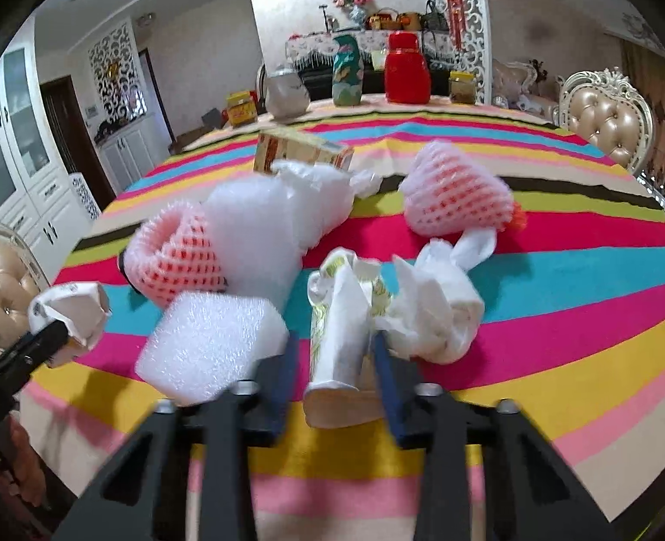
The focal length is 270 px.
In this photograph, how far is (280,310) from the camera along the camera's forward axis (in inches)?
7.22

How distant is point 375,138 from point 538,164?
0.29 m

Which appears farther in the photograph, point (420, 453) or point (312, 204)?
point (312, 204)

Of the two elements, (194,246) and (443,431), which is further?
(194,246)

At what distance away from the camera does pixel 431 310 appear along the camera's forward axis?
0.12m

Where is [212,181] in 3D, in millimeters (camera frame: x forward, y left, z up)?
(395, 200, 149)

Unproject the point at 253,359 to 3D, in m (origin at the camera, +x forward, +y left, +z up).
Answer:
(0.109, 0.035, -0.039)

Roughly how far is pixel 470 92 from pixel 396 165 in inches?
23.09

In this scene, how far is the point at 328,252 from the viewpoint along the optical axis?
0.22 m

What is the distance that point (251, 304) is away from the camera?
0.419ft

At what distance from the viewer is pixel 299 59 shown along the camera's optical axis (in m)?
1.76

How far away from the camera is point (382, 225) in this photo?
9.48 inches

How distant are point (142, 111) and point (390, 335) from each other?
385.0 cm

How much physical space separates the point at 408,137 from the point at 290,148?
0.26 metres

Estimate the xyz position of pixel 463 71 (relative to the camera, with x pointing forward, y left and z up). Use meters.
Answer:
(1.739, -1.210, 1.862)

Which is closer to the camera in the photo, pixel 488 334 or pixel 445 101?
pixel 488 334

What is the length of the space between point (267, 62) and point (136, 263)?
2748 millimetres

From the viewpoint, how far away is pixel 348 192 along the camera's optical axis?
21.3 cm

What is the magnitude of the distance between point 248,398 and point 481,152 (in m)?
0.45

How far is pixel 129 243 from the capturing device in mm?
161

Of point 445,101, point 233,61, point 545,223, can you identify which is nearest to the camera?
point 545,223

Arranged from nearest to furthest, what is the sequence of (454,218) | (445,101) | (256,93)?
(454,218) → (445,101) → (256,93)

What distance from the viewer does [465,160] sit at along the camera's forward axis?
0.17m
